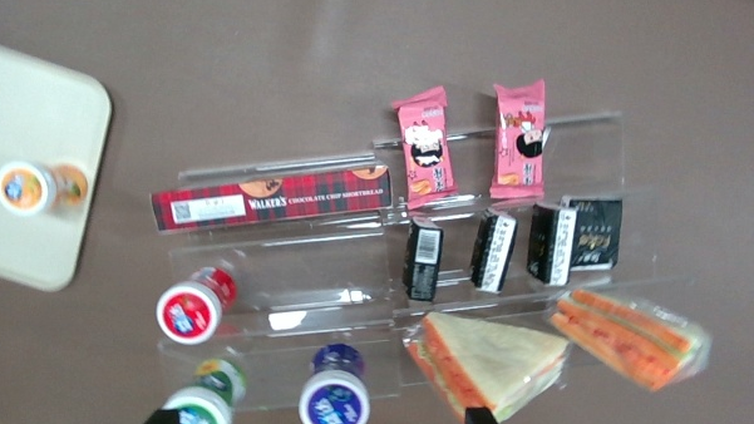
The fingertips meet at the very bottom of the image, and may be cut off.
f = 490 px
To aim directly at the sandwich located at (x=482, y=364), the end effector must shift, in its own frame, down.
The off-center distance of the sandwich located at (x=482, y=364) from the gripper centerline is 0.109 m to the right.
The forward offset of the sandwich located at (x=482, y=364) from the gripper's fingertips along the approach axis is 0.228 m.
